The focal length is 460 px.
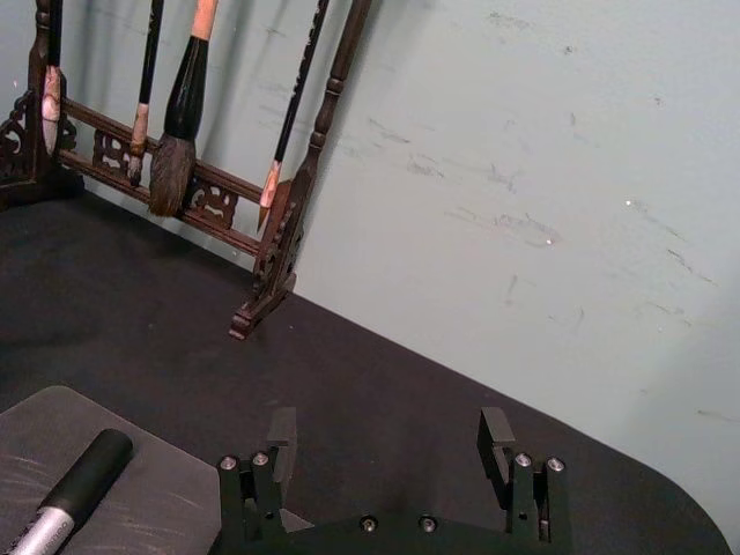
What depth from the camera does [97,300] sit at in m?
0.34

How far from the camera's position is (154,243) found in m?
0.44

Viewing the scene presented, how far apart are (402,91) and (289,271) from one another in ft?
0.61

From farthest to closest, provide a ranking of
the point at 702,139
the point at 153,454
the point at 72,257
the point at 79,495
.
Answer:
the point at 72,257
the point at 702,139
the point at 153,454
the point at 79,495

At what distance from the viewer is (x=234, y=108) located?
405 millimetres

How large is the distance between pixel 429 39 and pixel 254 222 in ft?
0.71

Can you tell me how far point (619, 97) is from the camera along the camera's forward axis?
316 millimetres

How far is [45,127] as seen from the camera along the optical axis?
14.95 inches

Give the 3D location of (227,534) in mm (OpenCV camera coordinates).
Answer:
(-38, 69, 121)

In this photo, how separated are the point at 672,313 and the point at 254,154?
0.38 metres

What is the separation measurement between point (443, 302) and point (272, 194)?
17.5 cm

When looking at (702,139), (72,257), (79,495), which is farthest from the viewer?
(72,257)

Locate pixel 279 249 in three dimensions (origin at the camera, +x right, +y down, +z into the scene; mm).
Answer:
(-70, -23, 365)

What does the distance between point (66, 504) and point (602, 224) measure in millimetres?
375

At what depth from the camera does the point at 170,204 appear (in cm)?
36.5

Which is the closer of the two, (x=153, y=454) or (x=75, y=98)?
(x=153, y=454)

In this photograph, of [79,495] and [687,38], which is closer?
[79,495]

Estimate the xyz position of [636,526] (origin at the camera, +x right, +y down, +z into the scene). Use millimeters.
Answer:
(199, 184, 333)

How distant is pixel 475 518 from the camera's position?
0.29 metres

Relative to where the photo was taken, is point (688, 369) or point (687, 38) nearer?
point (687, 38)

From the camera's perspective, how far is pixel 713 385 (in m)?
0.36

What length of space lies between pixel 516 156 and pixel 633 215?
9.7 centimetres

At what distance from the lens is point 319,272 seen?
43.6cm
